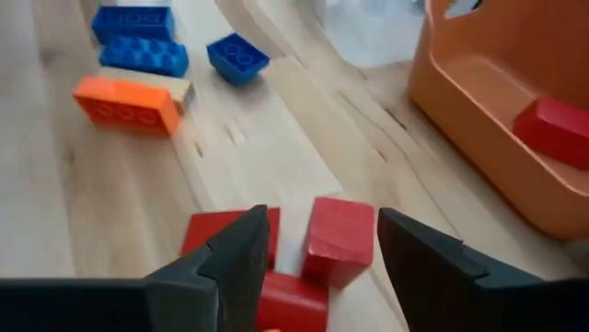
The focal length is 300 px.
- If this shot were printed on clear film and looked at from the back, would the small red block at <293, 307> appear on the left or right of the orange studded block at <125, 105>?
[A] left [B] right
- [A]
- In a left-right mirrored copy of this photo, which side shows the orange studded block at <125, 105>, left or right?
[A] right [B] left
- [A]
